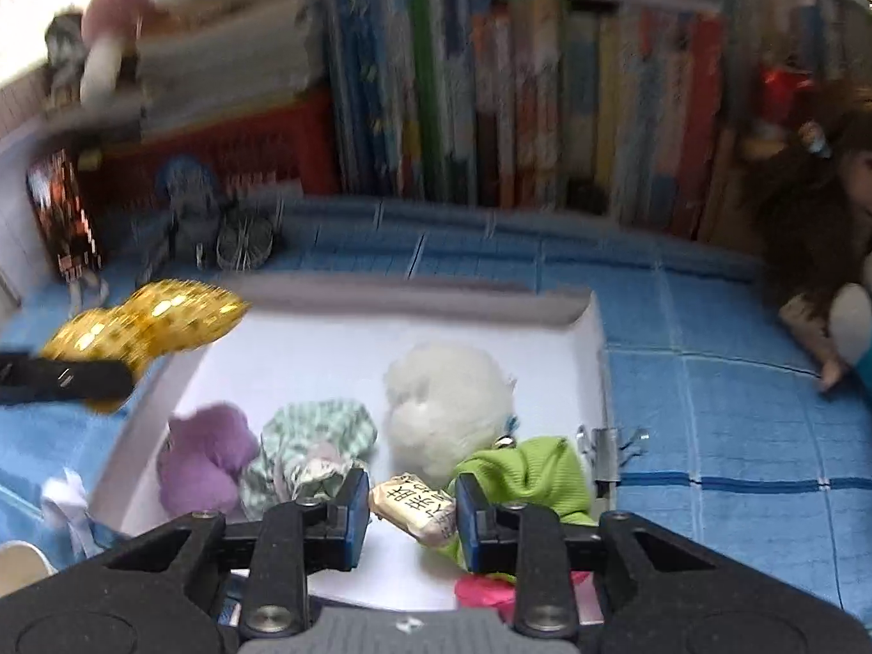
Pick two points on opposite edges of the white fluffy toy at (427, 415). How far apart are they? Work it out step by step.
Physical size ~ 8.1 cm
Endpoints: (389, 448), (495, 360)
Size in the image = sqrt((495 - 389)**2 + (448 - 360)**2) = 138 px
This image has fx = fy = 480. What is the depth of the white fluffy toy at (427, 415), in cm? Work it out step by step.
Distance = focal length * physical size / size in the image = 480 * 8.1 / 138 = 28.2 cm
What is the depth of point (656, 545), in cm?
7.6
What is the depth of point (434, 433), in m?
0.255
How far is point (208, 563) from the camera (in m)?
0.075
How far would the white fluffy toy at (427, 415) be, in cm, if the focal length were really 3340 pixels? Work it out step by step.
Distance = focal length * physical size / size in the image = 3340 * 8.1 / 138 = 196.0 cm
